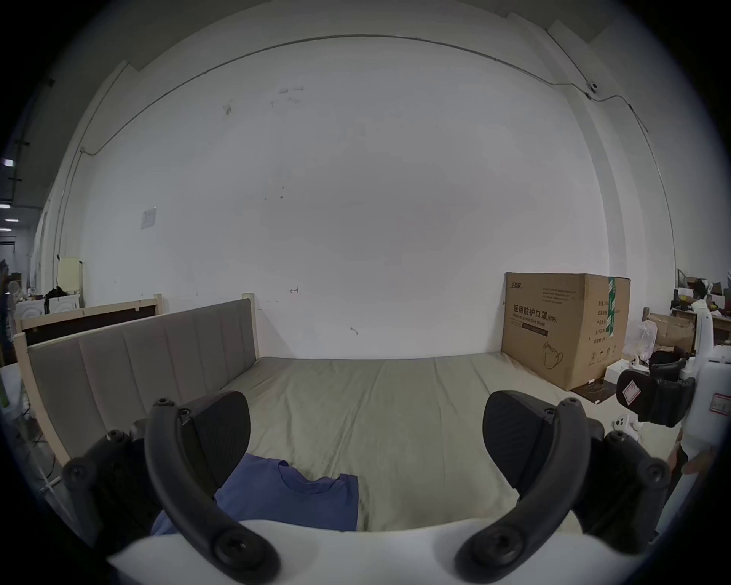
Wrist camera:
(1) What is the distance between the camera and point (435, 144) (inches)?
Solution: 42.3 in
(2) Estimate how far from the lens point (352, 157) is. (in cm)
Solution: 108.9 cm
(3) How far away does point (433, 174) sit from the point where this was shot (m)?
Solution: 1.096 m
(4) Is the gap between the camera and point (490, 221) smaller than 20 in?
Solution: no
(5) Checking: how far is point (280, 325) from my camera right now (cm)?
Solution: 116.2 cm
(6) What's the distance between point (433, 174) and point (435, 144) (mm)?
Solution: 223 mm
